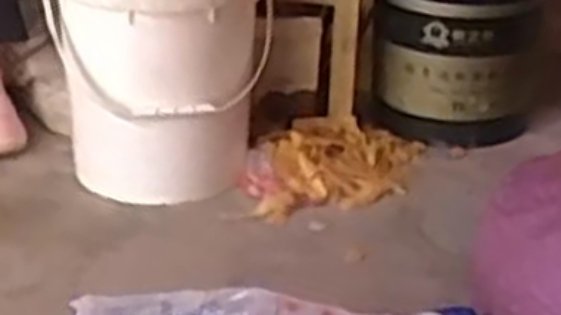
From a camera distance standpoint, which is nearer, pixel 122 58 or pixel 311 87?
pixel 122 58

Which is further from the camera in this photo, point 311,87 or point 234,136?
point 311,87

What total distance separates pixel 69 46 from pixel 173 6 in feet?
0.497

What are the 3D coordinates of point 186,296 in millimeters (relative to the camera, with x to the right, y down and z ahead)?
(-98, 146, 1197)

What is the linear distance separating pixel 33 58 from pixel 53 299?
1.688 feet

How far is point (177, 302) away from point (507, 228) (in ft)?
1.251

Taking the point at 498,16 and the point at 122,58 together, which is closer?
the point at 122,58

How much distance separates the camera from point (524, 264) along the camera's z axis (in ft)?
4.049

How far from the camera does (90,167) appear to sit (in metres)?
1.600

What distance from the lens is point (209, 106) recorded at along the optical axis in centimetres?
156.9

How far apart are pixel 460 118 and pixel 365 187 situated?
22.9cm

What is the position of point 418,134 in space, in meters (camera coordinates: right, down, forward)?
(0.222, -0.037, 1.806)

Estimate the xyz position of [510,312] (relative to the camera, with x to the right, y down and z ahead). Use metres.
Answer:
(0.252, 0.171, 1.233)

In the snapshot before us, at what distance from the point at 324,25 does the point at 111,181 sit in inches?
16.77

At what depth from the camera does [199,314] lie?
45.07 inches

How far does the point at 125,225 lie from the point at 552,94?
75.8cm

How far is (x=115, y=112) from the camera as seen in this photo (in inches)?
60.72

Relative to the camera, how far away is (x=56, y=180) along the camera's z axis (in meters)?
1.664

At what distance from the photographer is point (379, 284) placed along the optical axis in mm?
1478

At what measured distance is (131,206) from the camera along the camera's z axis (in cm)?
160.7

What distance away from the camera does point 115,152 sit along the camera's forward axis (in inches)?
62.20
